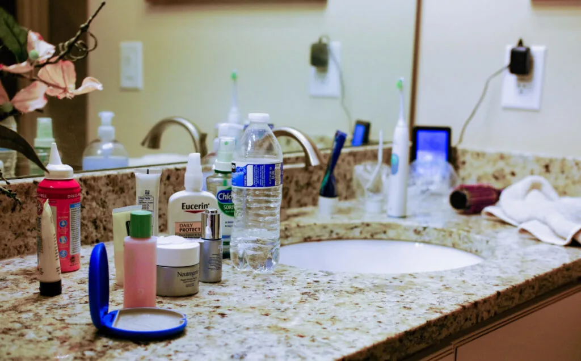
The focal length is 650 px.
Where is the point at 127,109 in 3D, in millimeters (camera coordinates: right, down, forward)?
(-304, -133, 1215)

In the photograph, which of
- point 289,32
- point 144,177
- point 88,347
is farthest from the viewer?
point 289,32

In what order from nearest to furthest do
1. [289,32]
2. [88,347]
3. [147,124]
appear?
[88,347] → [147,124] → [289,32]

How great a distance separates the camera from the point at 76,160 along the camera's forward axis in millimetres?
1111

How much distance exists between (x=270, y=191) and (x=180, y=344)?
0.46 m

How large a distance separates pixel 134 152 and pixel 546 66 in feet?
3.38

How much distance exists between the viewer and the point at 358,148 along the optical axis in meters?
1.68

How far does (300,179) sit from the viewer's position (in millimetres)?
1488

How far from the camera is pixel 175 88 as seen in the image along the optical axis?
132cm

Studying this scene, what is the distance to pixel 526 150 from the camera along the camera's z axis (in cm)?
167

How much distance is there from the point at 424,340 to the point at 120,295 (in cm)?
40

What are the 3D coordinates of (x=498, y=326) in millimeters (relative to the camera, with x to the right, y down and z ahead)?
(309, 216, 970)

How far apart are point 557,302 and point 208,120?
0.76 metres

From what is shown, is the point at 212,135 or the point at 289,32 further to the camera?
the point at 289,32

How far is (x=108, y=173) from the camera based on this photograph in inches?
43.9

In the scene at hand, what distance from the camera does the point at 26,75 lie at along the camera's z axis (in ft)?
3.13

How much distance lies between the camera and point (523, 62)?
162 centimetres

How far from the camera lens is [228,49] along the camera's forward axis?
146cm

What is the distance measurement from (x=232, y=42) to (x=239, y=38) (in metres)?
0.02

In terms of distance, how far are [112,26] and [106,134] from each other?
0.65ft

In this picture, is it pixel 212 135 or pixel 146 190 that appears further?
pixel 212 135

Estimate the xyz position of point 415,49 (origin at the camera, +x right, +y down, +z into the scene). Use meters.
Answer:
(0.36, -0.37, 1.86)
